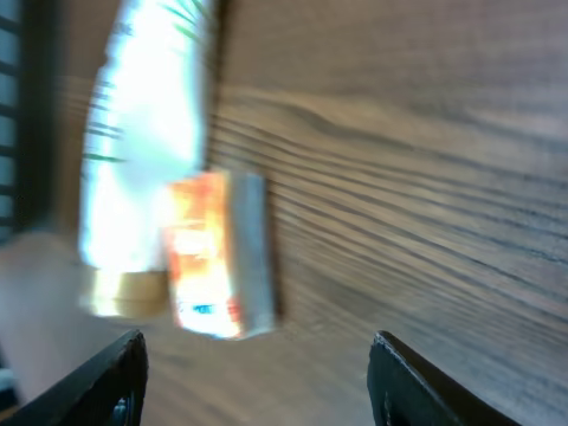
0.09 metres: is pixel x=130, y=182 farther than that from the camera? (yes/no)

yes

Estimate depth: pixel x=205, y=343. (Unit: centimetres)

Its depth is about 22 centimetres.

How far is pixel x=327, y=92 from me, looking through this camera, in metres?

Pixel x=327, y=92 sits about 0.16 metres away.

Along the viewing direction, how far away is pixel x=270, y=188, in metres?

The depth is 0.18 metres.

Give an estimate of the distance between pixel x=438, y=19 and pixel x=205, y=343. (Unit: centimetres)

Looks like 19 centimetres.

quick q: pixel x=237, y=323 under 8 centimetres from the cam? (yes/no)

no

